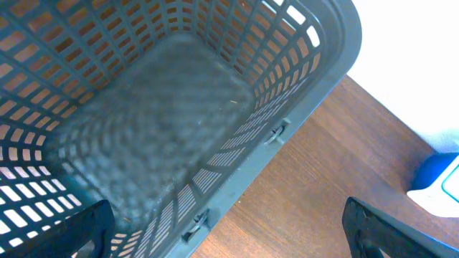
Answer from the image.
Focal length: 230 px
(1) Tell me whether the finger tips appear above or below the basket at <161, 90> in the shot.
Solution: The finger tips appear below the basket at <161, 90> in the shot.
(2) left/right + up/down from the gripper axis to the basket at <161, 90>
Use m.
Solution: The gripper should go 0.136 m to the left and 0.060 m down.
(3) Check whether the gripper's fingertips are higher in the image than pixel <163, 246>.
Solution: Yes.
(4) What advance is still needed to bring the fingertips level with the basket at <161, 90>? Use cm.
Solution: 37.3 cm in the pointing direction.
